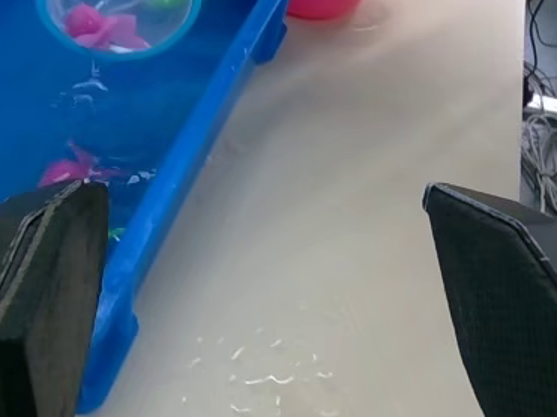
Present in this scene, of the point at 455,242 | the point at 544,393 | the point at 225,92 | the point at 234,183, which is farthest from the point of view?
the point at 234,183

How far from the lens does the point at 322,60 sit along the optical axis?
393 millimetres

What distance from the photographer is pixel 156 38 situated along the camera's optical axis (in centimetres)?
29.0

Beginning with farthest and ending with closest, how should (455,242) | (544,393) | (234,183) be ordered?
(234,183), (455,242), (544,393)

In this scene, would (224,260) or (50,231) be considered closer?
(50,231)

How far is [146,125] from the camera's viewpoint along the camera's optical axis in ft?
1.018

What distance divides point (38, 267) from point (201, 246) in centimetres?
22.8

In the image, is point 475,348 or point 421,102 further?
point 421,102

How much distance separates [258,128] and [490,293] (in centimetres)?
27.4

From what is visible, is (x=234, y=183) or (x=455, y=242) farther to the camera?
(x=234, y=183)

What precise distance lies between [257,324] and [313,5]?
9.12 inches

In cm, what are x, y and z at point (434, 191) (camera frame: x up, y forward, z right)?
(0.3, 9.6, 2.5)

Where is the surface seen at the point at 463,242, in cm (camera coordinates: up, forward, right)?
(-0.5, 8.6, 2.6)

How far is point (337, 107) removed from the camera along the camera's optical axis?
0.369 m

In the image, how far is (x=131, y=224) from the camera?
0.213 metres

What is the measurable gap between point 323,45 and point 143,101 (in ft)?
0.471

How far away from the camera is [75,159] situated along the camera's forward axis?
0.289m

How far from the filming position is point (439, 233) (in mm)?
95

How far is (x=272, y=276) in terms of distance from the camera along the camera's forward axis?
0.290 metres

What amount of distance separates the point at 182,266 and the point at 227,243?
2.6 cm

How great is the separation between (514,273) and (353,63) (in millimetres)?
343

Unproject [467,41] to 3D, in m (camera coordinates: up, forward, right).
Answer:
(0.125, 0.439, 0.141)

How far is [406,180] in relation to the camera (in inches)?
13.62
